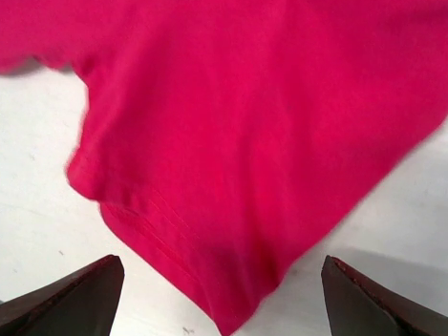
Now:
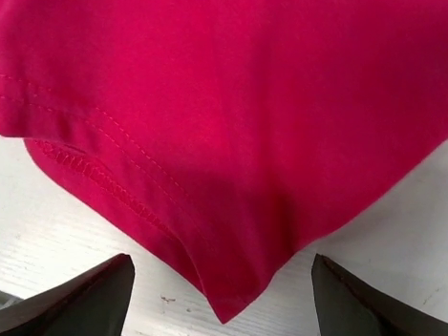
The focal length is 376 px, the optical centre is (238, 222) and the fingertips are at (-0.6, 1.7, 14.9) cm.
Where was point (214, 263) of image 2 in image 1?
[220, 292]
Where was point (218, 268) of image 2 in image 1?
[222, 295]
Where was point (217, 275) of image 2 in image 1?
[221, 301]
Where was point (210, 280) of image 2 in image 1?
[215, 304]
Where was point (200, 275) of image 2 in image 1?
[209, 302]
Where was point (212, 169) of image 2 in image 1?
[217, 225]
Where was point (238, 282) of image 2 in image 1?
[236, 305]
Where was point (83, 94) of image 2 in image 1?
[140, 176]
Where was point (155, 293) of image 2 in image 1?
[178, 325]
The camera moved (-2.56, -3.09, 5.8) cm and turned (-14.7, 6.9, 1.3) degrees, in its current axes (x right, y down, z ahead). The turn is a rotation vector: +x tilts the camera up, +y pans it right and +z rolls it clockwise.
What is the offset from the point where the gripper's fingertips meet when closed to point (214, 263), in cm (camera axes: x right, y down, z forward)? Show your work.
Match in image 1: (220, 292)
Lens distortion: small
With the camera's turn undone = (220, 292) rotated by (14.7, -6.9, -1.3) degrees = (175, 196)
Disparity in y = 196 - 263 = -67 px
Pixels from centre = 196 - 222 = -26 px
Depth = (focal length * move down - pixels from centre * move ahead) / disparity = (376 * (-3.09) - (-26) * 5.8) / (-67) = (-1161.84 - (-150.8)) / (-67) = -1011.04 / (-67) = 15.1 cm
Right of the camera = (x - centre x) * depth / focal length = (214 - 238) * 15.1 / 376 = -1.0 cm
Down from the camera = (y - centre y) * depth / focal length = (263 - 222) * 15.1 / 376 = 1.6 cm
From the fingertips = (right, down, depth) - fingertips = (-1.0, 1.6, 15.1) - (-0.6, 1.7, 14.9) = (-0.4, -0.1, 0.2) cm
Between the fingers? yes
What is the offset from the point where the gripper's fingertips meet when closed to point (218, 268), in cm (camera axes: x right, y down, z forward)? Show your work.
Match in image 1: (222, 295)
Lens distortion: small
With the camera's turn undone = (222, 295) rotated by (14.7, -6.9, -1.3) degrees = (177, 199)
Disparity in y = 199 - 268 = -69 px
Pixels from centre = 199 - 222 = -23 px
Depth = (focal length * move down - pixels from centre * move ahead) / disparity = (376 * (-3.09) - (-23) * 5.8) / (-69) = (-1161.84 - (-133.4)) / (-69) = -1028.44 / (-69) = 14.9 cm
Right of the camera = (x - centre x) * depth / focal length = (218 - 238) * 14.9 / 376 = -0.8 cm
Down from the camera = (y - centre y) * depth / focal length = (268 - 222) * 14.9 / 376 = 1.8 cm
From the fingertips = (right, down, depth) - fingertips = (-0.8, 1.8, 14.9) - (-0.6, 1.7, 14.9) = (-0.2, 0.1, 0.0) cm
Between the fingers? yes
